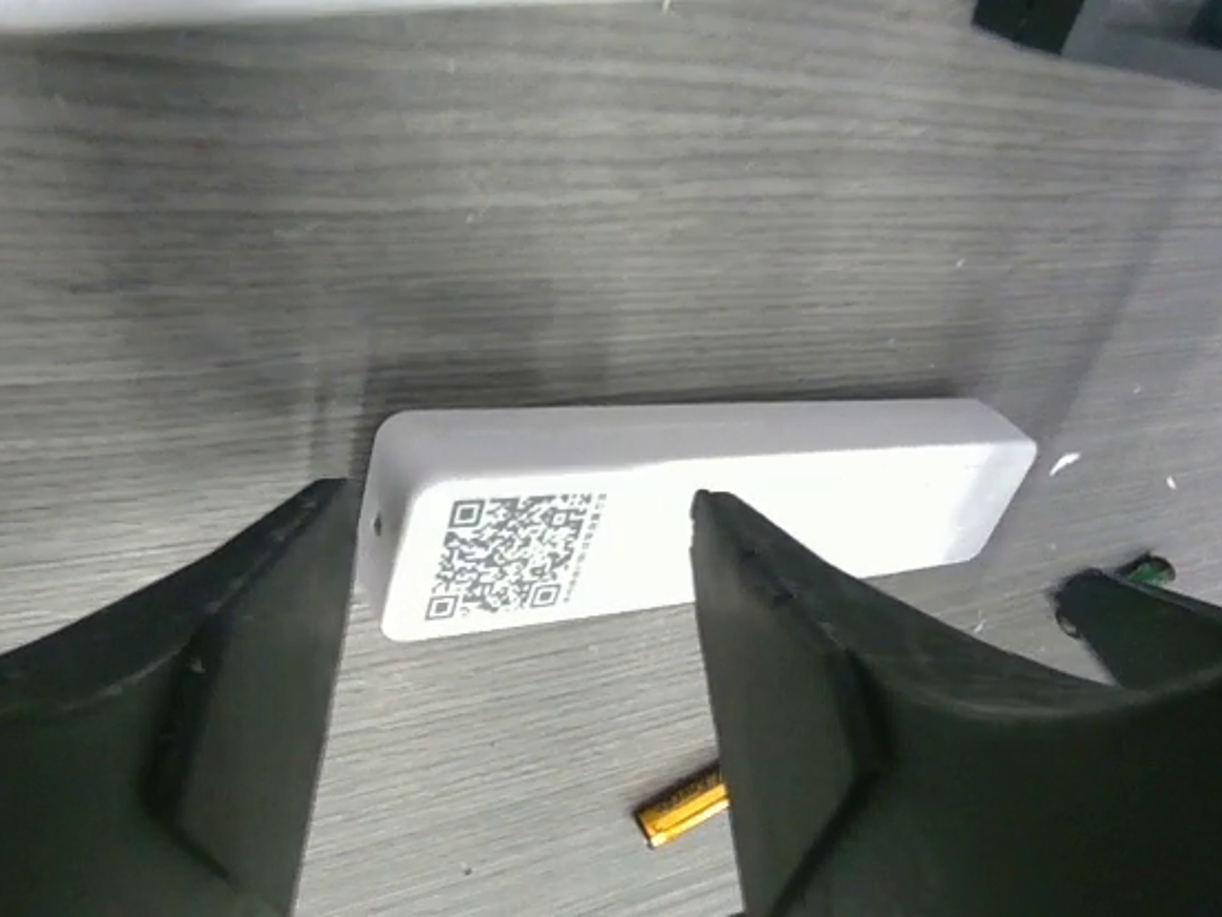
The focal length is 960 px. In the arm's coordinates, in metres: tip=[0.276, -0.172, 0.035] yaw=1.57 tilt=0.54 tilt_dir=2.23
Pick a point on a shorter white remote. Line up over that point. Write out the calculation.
Shorter white remote: at (525, 512)
Going straight down, the gripper lands at: (508, 495)
Gap right in the image ≈ 0.003 m
Gap up in the image ≈ -0.004 m
Image right, in the arm's axes = (cos(yaw), sin(yaw)) = (cos(1.57), sin(1.57)) = (0.001, 1.000)
Image up, in the arm's axes = (-sin(yaw), cos(yaw)) = (-1.000, 0.001)
Move = gap right * image right + gap up * image up = 0.003 * (0.001, 1.000) + (-0.004) * (-1.000, 0.001) = (0.004, 0.003) m
Target = tip + move = (0.276, -0.172) + (0.004, 0.003) = (0.280, -0.169) m
Distance to move = sqrt(0.004^2 + 0.003^2) = 0.005 m
Lined up before moving (within 0.02 m)? 0.005 < 0.02, so yes
